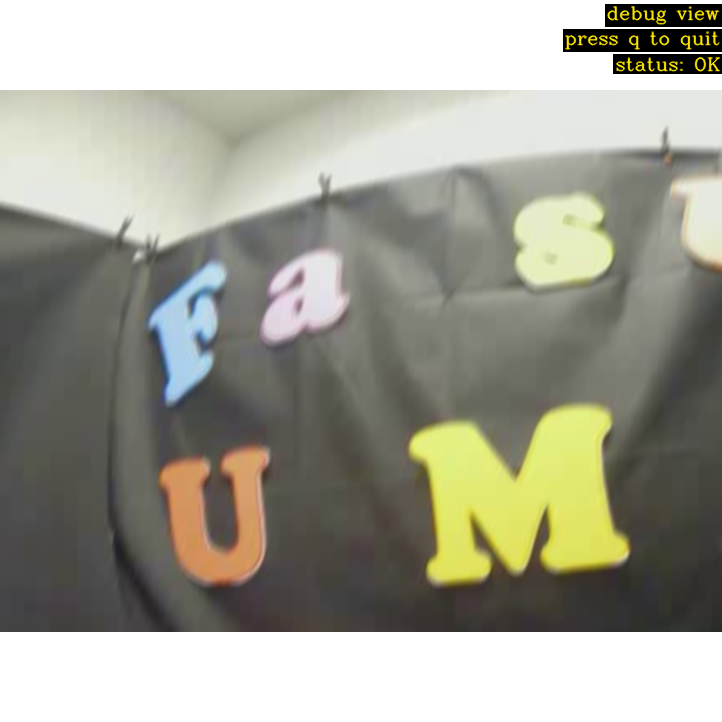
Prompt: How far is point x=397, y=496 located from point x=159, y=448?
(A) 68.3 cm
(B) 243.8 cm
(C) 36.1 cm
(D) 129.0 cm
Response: (A) 68.3 cm

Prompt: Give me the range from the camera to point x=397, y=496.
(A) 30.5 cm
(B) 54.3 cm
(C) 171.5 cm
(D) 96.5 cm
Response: (D) 96.5 cm

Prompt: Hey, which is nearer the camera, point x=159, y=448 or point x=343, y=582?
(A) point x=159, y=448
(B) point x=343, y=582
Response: (B) point x=343, y=582

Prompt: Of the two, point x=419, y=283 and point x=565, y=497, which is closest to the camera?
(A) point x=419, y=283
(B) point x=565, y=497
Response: (B) point x=565, y=497

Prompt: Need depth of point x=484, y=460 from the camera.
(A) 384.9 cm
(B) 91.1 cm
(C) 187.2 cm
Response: (B) 91.1 cm

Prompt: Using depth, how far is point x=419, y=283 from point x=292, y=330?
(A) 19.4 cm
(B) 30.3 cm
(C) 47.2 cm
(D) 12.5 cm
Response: (B) 30.3 cm

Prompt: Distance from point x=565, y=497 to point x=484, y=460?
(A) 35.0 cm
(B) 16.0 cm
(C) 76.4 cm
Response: (B) 16.0 cm

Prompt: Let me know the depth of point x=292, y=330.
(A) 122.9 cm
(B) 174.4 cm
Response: (A) 122.9 cm

